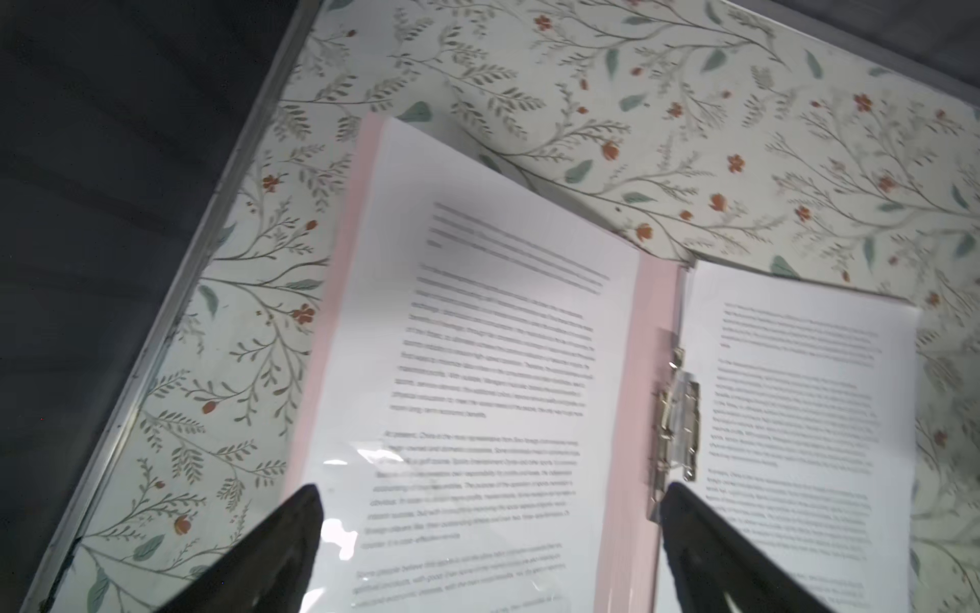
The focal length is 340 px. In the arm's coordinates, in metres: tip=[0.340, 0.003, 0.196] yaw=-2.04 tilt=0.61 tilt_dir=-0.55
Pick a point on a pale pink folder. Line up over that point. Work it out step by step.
Pale pink folder: at (631, 535)
Going straight down, the gripper lands at: (476, 428)
Error right in the image ≈ 0.125 m
Error up in the image ≈ -0.092 m
Image right, in the arm's axes = (cos(yaw), sin(yaw)) = (cos(-2.04), sin(-2.04)) = (-0.452, -0.892)
Image up, in the arm's axes = (-sin(yaw), cos(yaw)) = (0.892, -0.452)
Move = error right · image right + error up · image up = 0.125 · (-0.452, -0.892) + (-0.092) · (0.892, -0.452) = (-0.139, -0.070) m
Goal = tip + move = (0.340, 0.003) + (-0.139, -0.070) = (0.201, -0.067) m
Length of the move = √((-0.139)² + (-0.070)²) = 0.156 m
Lined up before the move (within 0.02 m)? 0.156 ≥ 0.02, so no
